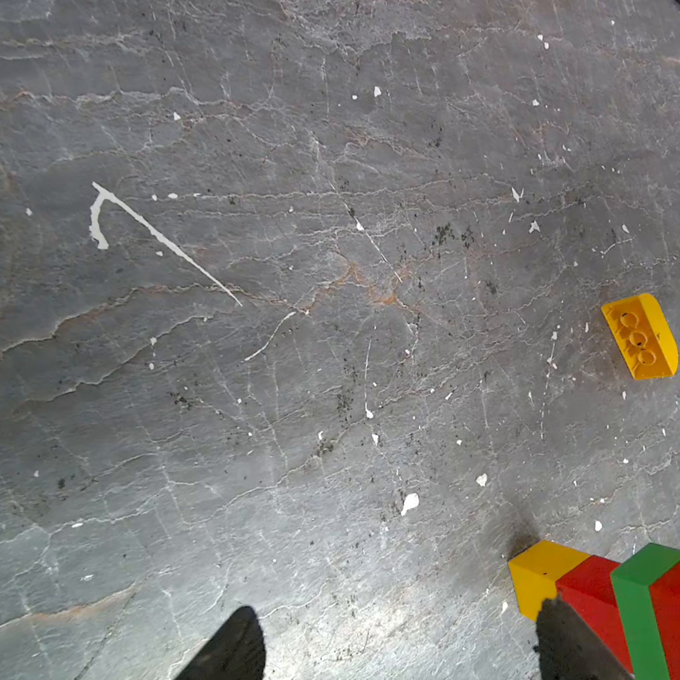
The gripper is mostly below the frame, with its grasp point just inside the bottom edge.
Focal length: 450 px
[request] Is the rounded yellow brick seen at (640, 337) further left than the gripper is? (Y/N)
[reply] N.
[request] What advance is still needed to bring the fingertips level with the rounded yellow brick seen at (640, 337) in millimeters?
[reply] 255
